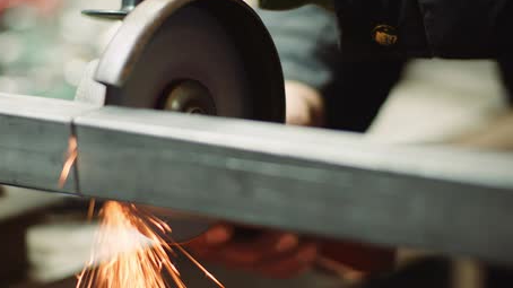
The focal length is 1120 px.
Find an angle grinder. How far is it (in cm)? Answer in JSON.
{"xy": [185, 62], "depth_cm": 75.3}
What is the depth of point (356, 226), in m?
0.595
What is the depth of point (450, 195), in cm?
57.1
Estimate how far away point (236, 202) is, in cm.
62.2
